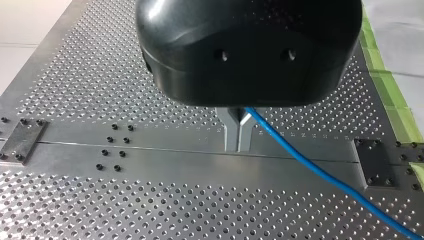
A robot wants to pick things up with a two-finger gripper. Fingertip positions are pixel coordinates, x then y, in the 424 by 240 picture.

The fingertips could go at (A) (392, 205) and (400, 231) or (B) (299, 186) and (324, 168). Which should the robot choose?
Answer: B

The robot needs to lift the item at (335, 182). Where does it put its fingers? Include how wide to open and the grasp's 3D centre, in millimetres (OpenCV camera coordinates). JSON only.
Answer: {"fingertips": [[335, 174], [341, 202]], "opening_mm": 42, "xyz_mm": [163, 78, 404]}

